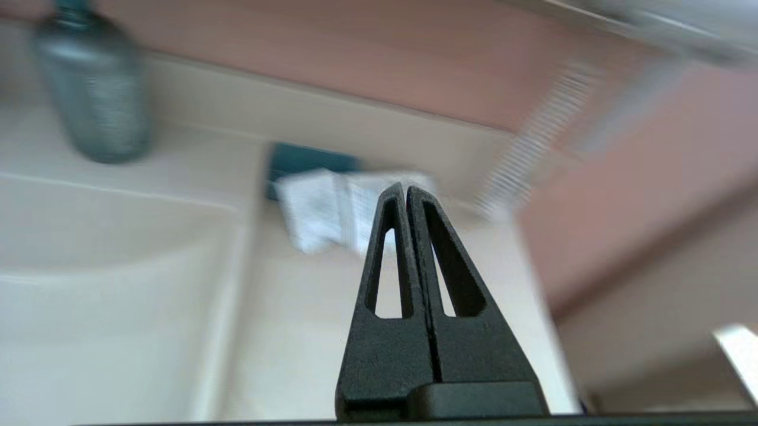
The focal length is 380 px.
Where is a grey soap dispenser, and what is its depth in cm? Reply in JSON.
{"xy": [87, 54], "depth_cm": 29.9}
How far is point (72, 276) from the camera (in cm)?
40.6
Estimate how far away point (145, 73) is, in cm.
39.6
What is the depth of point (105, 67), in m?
0.308
